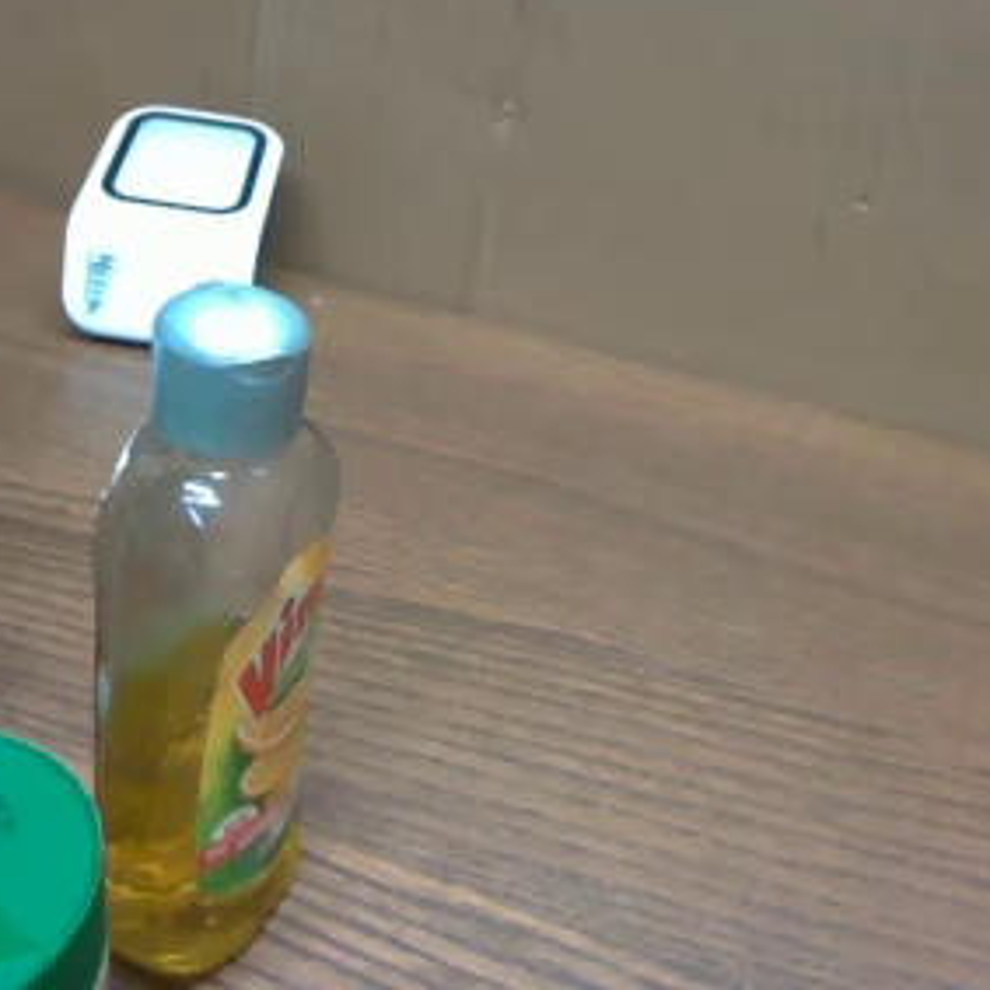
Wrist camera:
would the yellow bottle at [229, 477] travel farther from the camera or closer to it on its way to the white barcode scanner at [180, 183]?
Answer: Farther.
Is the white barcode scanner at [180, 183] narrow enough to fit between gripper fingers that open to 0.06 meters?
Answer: No.
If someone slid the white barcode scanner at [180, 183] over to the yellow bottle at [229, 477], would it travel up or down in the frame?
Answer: Down.
